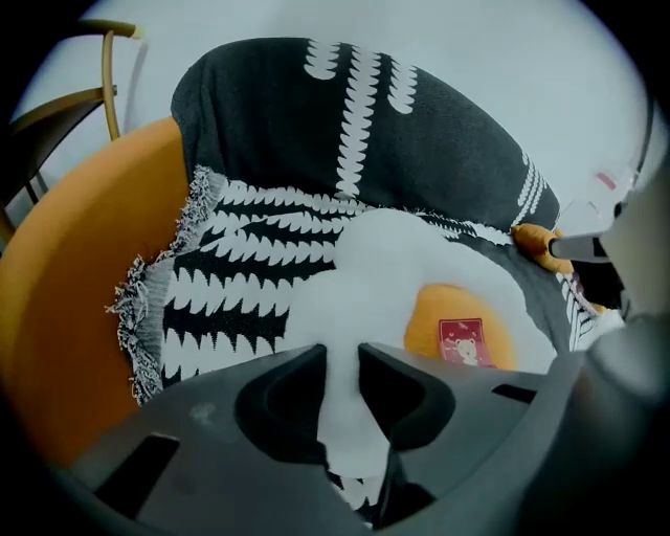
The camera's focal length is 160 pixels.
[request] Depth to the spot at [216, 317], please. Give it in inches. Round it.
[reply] It's roughly 5 in from the lens.
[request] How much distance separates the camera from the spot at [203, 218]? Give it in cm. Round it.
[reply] Estimated at 17 cm.
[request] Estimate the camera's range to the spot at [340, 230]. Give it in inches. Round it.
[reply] It's about 9 in away.
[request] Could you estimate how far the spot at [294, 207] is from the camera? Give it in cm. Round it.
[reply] Roughly 24 cm from the viewpoint.
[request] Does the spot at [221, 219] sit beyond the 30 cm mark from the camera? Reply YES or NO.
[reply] NO
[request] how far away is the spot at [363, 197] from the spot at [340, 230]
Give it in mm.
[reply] I'd say 94 mm.
